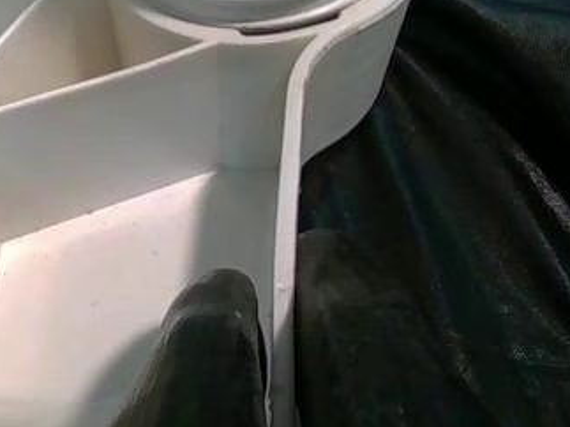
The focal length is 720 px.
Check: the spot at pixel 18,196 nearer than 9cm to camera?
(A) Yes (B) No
(B) No
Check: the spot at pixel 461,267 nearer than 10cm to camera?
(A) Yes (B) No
(B) No
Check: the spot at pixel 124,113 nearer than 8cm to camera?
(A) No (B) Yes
(A) No
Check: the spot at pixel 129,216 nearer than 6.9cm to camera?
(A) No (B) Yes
(A) No
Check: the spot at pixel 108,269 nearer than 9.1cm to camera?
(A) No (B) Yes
(A) No
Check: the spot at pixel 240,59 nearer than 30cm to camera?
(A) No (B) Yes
(B) Yes
